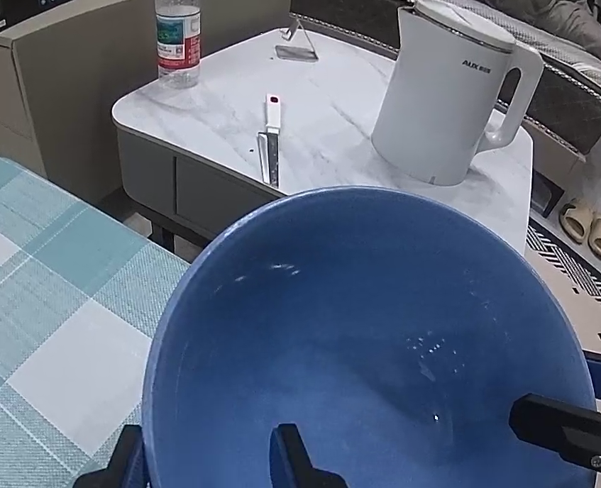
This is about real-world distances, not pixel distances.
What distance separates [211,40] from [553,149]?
1.016 meters

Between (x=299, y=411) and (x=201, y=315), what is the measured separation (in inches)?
2.69

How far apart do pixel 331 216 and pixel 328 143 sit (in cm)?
43.4

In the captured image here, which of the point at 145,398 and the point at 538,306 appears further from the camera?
the point at 538,306

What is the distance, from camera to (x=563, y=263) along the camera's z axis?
1145 millimetres

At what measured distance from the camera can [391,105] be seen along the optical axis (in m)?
0.566

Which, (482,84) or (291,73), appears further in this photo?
(291,73)

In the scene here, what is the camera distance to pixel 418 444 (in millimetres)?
182

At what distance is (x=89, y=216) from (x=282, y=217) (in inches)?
7.85

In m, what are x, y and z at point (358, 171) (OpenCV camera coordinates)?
(0.077, -0.095, 0.557)

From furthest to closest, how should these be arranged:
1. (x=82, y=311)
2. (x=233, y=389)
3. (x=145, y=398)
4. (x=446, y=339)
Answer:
(x=82, y=311), (x=446, y=339), (x=233, y=389), (x=145, y=398)

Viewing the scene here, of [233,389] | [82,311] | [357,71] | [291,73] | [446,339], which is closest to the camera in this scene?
[233,389]

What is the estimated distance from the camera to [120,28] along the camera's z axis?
1.971 ft

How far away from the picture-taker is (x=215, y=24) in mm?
790

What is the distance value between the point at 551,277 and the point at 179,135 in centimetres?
104.2

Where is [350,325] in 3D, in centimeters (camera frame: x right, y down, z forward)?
(2.3, 3.6, 19.5)

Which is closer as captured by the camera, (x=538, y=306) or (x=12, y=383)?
(x=538, y=306)

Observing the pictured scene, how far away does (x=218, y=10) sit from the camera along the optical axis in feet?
2.544

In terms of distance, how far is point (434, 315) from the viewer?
0.631 ft

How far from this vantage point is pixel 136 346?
0.236m

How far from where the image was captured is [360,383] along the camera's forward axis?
7.61 inches

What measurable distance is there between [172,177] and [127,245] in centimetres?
30.5

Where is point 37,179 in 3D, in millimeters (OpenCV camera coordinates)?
(-218, -64, 320)
